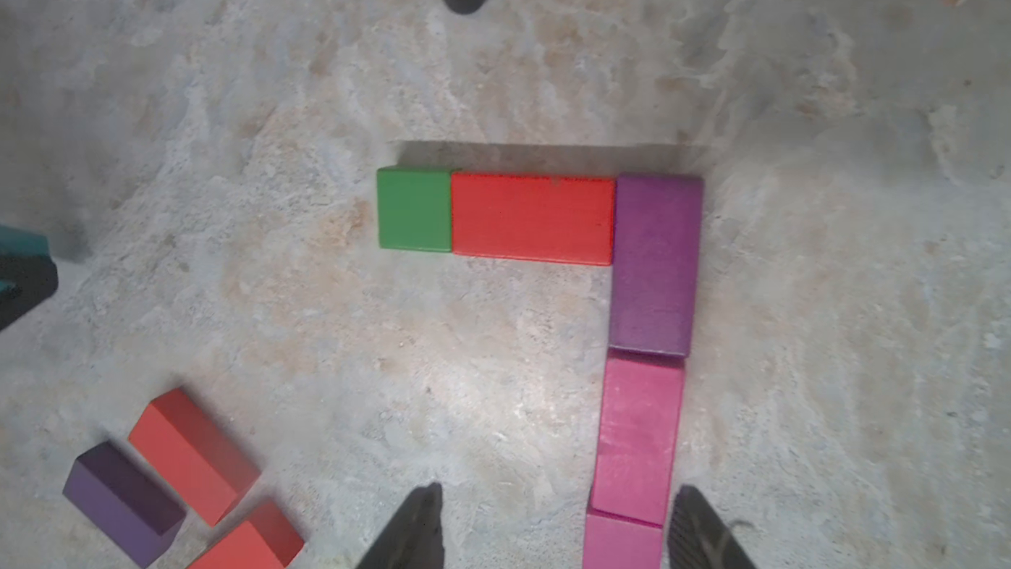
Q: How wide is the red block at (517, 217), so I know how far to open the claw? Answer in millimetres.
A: 29
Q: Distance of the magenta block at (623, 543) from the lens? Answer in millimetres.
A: 193
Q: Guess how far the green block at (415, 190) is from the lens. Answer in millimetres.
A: 187
